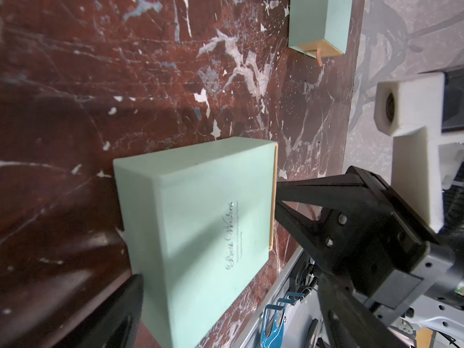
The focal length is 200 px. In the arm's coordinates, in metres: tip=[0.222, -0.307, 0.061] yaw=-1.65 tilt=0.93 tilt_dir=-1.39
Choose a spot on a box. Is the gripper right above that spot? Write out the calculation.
Box: at (208, 235)
Going straight down, the gripper lands at: (212, 272)
Gap right in the image ≈ -0.002 m
Gap up in the image ≈ 0.021 m
Image right, in the arm's axes = (cos(yaw), sin(yaw)) = (cos(-1.65), sin(-1.65)) = (-0.079, -0.997)
Image up, in the arm's axes = (-sin(yaw), cos(yaw)) = (0.997, -0.079)
Move = gap right · image right + gap up · image up = -0.002 · (-0.079, -0.997) + 0.021 · (0.997, -0.079) = (0.021, 0.000) m
Target = tip + move = (0.222, -0.307) + (0.021, 0.000) = (0.243, -0.307) m
Distance to move = √(0.021² + 0.000²) = 0.021 m
Lined up (within 0.02 m)? 0.021 ≥ 0.02, so no
